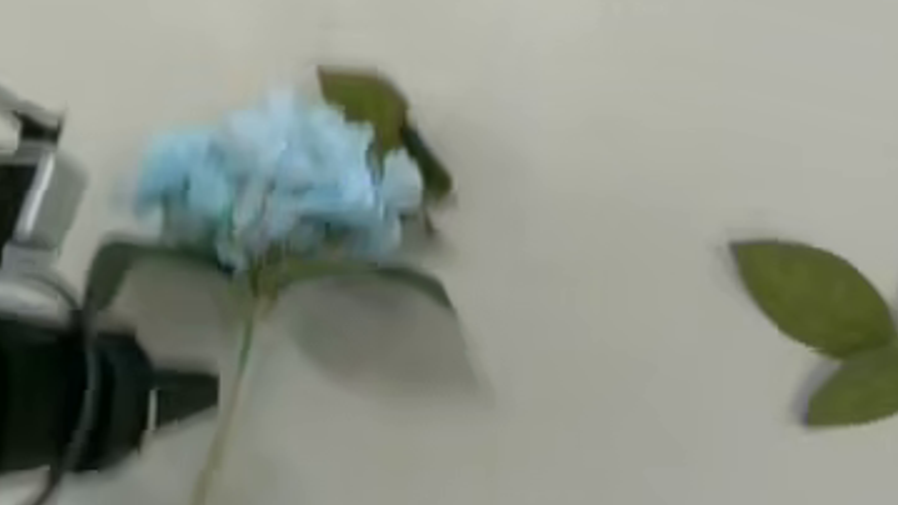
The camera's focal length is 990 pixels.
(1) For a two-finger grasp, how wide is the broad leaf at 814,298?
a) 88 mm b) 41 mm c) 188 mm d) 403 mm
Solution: b
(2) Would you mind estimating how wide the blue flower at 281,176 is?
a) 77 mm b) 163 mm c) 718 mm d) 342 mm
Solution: a
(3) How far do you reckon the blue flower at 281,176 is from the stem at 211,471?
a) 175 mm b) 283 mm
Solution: a
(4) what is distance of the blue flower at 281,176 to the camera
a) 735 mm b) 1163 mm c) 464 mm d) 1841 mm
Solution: c
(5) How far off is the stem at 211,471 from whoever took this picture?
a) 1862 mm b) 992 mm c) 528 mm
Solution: c
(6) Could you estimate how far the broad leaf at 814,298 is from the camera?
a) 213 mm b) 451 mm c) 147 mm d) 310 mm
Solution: b
